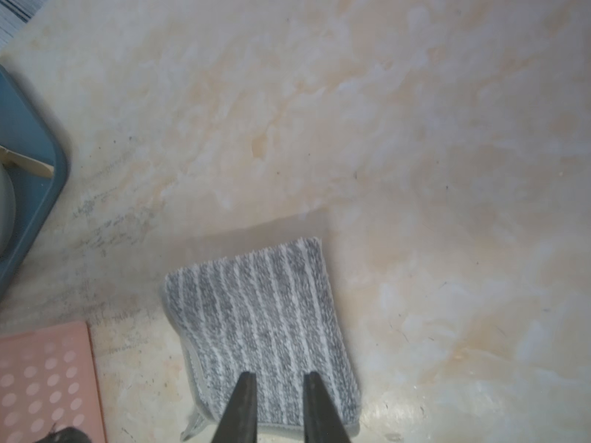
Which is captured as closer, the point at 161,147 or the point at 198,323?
the point at 198,323

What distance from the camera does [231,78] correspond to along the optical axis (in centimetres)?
21.9

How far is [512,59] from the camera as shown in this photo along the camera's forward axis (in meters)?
0.156

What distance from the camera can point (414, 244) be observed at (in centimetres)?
16.7

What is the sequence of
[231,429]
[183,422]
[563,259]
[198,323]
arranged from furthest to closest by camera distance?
1. [183,422]
2. [198,323]
3. [563,259]
4. [231,429]

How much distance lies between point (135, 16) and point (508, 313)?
399mm

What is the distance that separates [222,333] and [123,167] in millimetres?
194

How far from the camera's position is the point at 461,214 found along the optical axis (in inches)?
6.29

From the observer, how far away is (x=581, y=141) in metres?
0.144

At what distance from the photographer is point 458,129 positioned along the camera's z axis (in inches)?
6.41

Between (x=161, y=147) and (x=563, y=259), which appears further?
(x=161, y=147)

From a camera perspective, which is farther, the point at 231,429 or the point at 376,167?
the point at 376,167

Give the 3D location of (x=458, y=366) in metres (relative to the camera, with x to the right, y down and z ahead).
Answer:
(0.103, 0.086, 0.156)

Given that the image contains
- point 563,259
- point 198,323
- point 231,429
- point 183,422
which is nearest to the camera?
point 231,429

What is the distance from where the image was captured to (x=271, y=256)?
18.1 cm

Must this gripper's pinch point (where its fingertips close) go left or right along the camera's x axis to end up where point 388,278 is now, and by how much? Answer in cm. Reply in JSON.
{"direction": "right", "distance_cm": 6.6}

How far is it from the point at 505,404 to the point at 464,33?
0.702 ft

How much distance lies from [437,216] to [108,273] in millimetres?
313

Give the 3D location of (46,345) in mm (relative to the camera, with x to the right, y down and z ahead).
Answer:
(-236, 109, 224)

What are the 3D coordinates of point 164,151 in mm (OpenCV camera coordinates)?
(-127, -63, 240)

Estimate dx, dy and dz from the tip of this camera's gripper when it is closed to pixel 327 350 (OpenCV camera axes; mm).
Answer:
(24, 30, 78)

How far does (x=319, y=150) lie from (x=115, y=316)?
261mm

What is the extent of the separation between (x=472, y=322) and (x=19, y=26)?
1.950 ft

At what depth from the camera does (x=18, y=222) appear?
29.6 centimetres

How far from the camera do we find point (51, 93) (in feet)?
0.984

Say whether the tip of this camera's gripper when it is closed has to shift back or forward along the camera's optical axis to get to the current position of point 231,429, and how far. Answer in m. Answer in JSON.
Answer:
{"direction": "back", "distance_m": 0.030}

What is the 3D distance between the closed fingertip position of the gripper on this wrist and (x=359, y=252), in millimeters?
103
